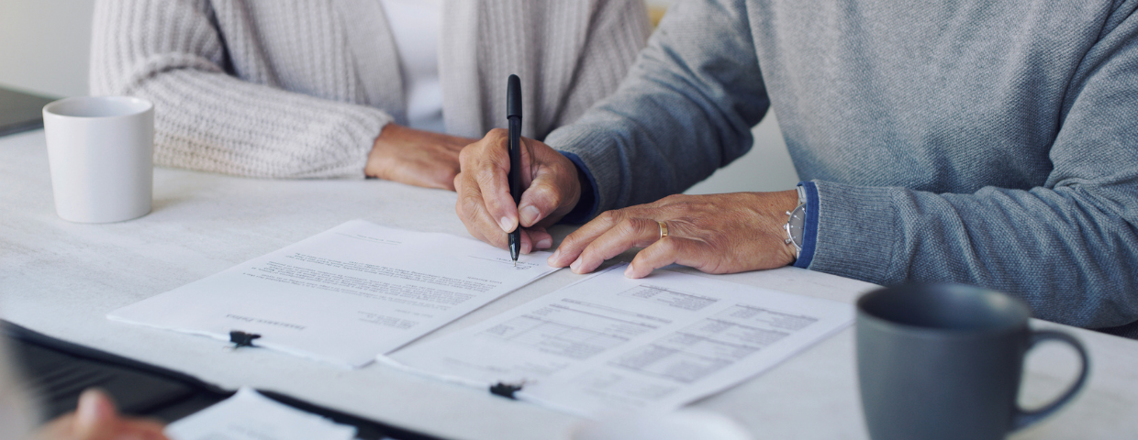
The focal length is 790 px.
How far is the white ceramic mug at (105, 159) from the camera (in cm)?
88.4
